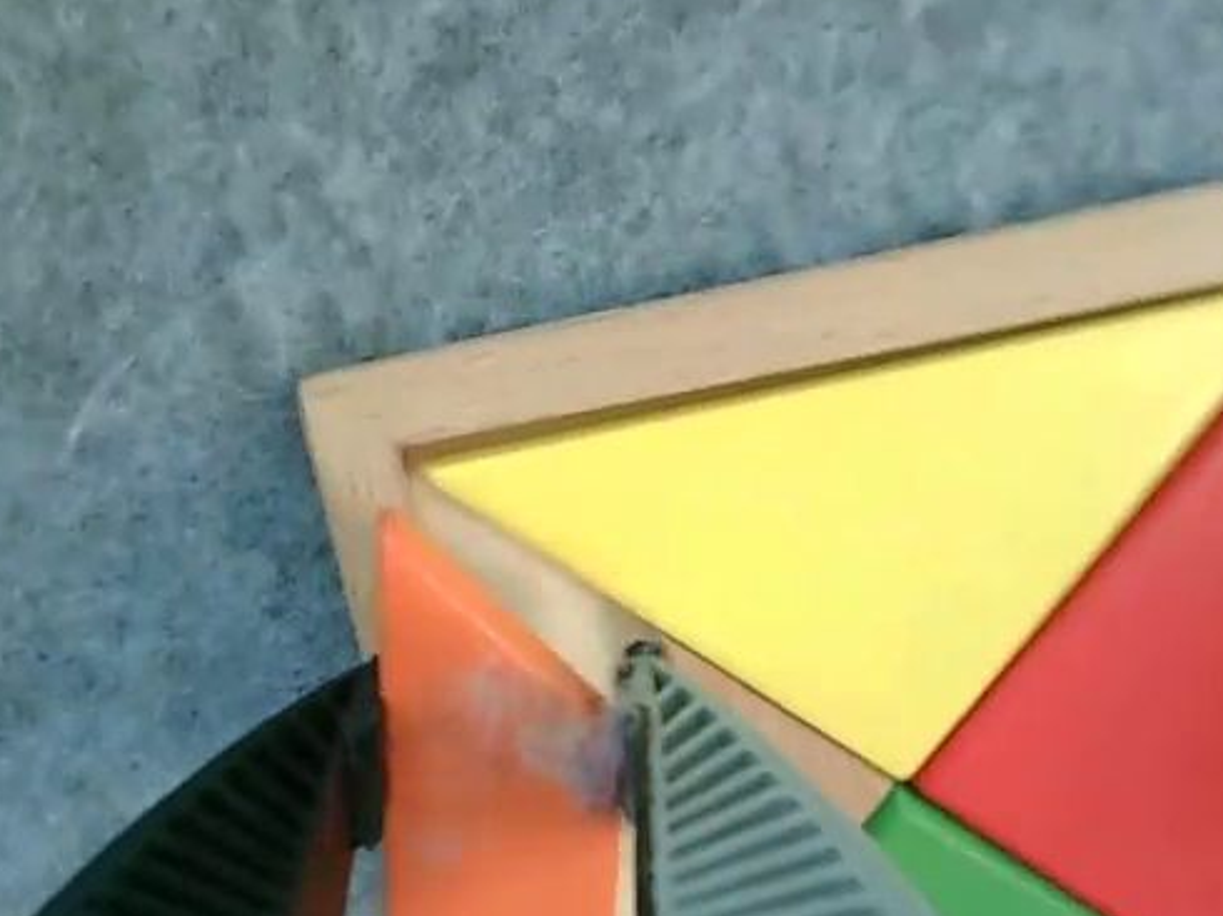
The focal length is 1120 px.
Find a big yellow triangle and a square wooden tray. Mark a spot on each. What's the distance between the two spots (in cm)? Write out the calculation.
Big yellow triangle: pixel (837, 520), depth ≈ 12.7 cm
Square wooden tray: pixel (662, 345), depth ≈ 12.5 cm
Offset in the image plane ≈ 2.8 cm
Depth offset = 12.7 − 12.5 = 0.2 cm
Distance = √(offset in the image plane² + depth offset²) = √(2.8² + 0.2²) = 2.8 cm
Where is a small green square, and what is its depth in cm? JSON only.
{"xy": [999, 914], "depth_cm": 14.0}
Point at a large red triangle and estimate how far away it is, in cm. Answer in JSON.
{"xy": [1161, 710], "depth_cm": 13.0}
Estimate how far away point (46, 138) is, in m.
0.13
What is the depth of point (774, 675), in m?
0.13
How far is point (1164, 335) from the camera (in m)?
0.12
